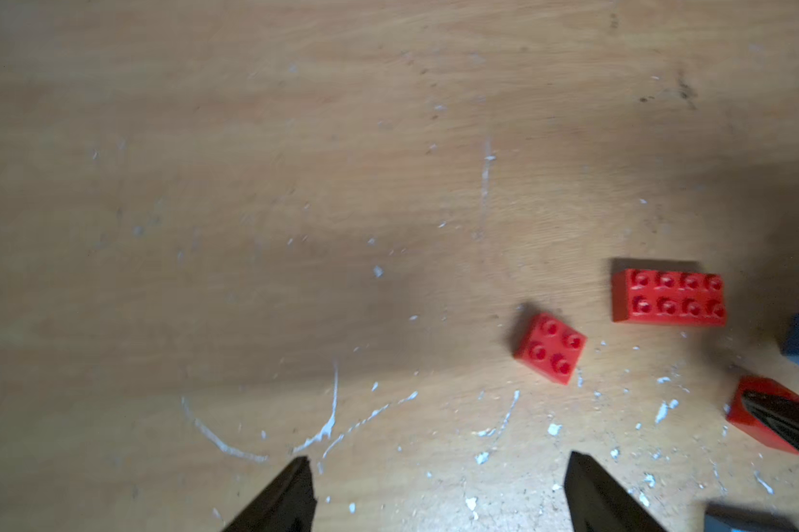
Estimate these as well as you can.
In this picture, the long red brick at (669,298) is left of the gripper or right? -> right
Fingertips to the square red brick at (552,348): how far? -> 12.7 cm
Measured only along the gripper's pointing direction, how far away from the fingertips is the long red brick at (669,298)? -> 11.9 cm
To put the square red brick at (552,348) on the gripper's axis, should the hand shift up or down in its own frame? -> down
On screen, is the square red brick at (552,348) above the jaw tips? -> yes
